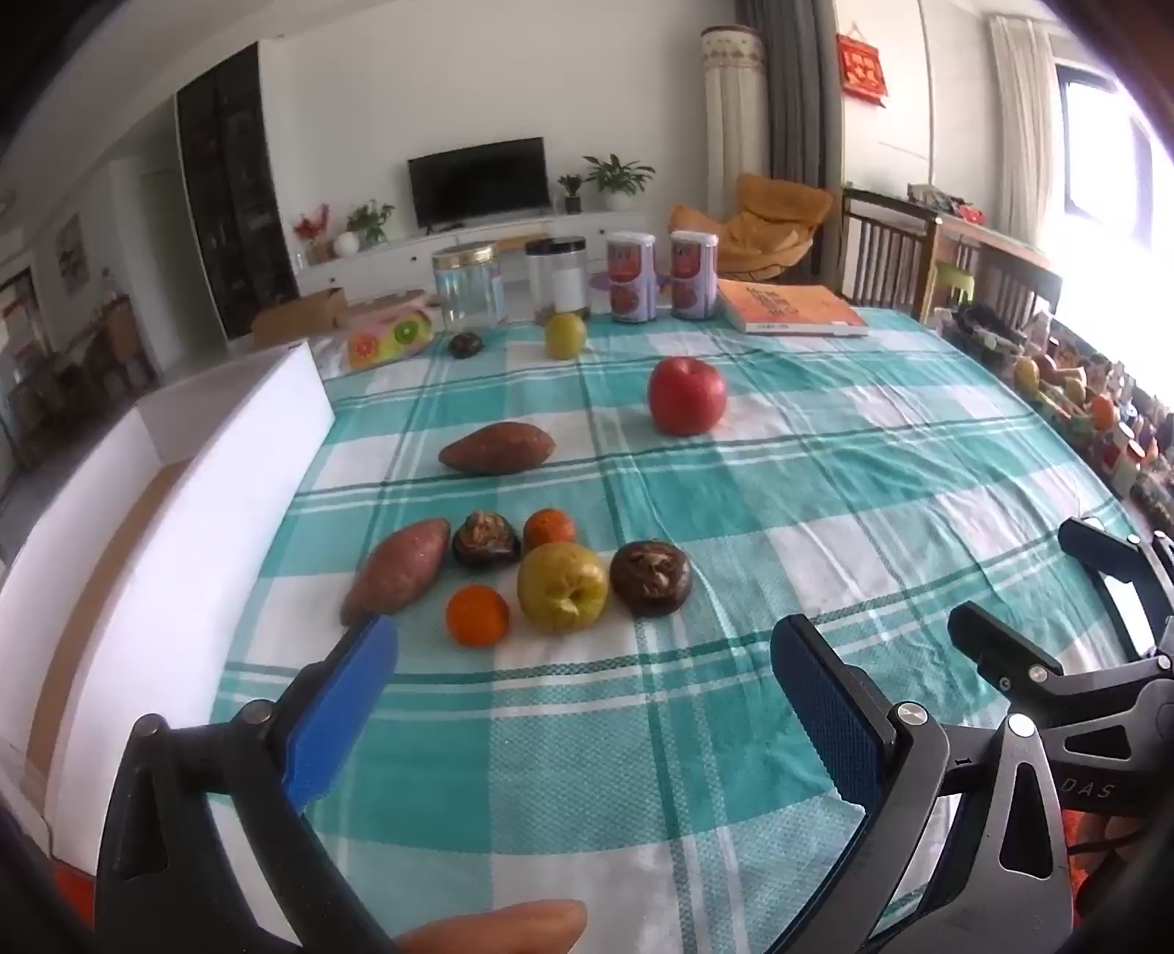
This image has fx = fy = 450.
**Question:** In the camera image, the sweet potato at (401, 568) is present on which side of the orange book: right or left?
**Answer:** Left.

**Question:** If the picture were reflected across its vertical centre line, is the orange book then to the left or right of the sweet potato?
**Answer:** Left.

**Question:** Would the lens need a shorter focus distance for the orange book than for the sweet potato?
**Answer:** No.

